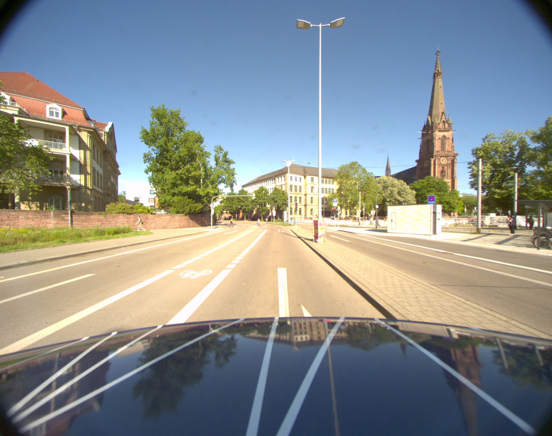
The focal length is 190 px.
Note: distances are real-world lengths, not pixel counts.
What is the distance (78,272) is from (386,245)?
1451cm

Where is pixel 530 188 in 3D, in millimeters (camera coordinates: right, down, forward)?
(45846, -5811, 35055)

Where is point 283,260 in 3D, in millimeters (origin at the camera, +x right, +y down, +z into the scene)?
(273, 1603, 7623)

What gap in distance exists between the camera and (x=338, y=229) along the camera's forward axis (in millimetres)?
27336

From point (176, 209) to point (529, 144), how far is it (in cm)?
6889

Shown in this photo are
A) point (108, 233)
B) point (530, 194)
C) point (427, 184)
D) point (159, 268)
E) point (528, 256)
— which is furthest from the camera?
point (427, 184)

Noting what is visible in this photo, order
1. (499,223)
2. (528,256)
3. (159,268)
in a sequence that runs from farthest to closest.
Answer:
(499,223)
(528,256)
(159,268)

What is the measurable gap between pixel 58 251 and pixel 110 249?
2.09m

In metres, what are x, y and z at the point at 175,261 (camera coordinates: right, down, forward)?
(-4.17, 1.71, 7.95)

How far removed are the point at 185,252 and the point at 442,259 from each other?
11.9 metres

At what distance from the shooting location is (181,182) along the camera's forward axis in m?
33.6

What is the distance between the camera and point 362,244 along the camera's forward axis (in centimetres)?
1193

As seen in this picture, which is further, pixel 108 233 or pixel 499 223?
pixel 499 223

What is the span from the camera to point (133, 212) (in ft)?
80.0

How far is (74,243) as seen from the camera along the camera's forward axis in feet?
39.1

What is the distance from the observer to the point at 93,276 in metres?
6.13

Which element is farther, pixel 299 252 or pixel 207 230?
pixel 207 230

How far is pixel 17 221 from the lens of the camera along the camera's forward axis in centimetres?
1793

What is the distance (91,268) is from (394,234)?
21377 millimetres

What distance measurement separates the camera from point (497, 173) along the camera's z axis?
40.4 m

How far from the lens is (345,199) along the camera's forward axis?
62.8 m

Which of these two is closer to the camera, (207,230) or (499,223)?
(207,230)

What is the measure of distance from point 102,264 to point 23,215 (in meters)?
19.8
